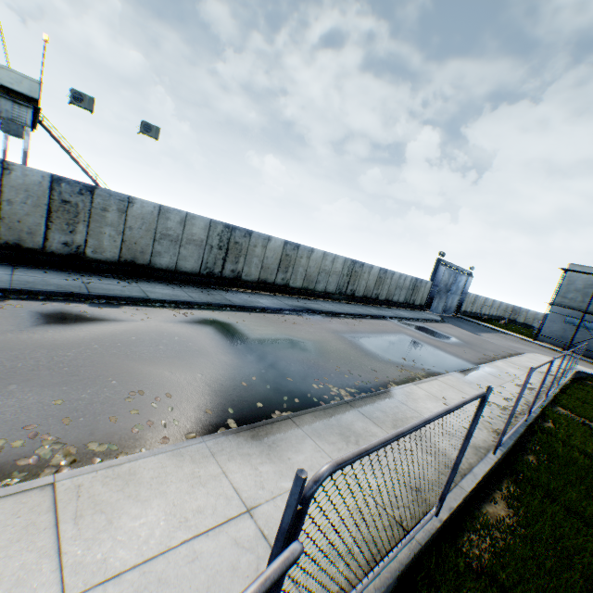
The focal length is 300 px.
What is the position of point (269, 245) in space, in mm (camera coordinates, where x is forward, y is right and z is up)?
(17422, -1606, 3022)

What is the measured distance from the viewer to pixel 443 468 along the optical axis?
5.82 meters

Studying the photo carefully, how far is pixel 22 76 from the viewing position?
12.5m

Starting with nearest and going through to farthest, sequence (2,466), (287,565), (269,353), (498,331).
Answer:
(287,565)
(2,466)
(269,353)
(498,331)

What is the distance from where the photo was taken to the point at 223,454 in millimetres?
4598

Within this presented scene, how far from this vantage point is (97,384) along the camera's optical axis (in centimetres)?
570

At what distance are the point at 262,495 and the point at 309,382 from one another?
14.3ft

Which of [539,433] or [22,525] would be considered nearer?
[22,525]

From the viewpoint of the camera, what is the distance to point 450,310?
130 ft

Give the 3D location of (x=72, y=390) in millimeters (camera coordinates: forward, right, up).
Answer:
(5355, -4042, -1699)

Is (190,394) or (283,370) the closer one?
(190,394)

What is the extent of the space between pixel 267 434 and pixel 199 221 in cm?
1167

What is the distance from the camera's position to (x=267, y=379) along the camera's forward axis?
7.82 meters

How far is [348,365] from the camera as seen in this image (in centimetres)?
1052

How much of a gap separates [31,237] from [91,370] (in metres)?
7.90

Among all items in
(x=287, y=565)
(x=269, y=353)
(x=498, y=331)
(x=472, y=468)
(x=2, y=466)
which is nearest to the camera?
(x=287, y=565)

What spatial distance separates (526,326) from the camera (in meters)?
56.1

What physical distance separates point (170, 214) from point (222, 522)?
12.7 meters

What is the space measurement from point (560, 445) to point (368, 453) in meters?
9.83

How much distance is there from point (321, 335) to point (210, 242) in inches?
289

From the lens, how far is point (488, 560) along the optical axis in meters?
4.07

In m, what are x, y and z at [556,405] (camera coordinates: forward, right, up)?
(12.55, 11.00, -4.61)

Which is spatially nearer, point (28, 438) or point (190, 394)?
point (28, 438)
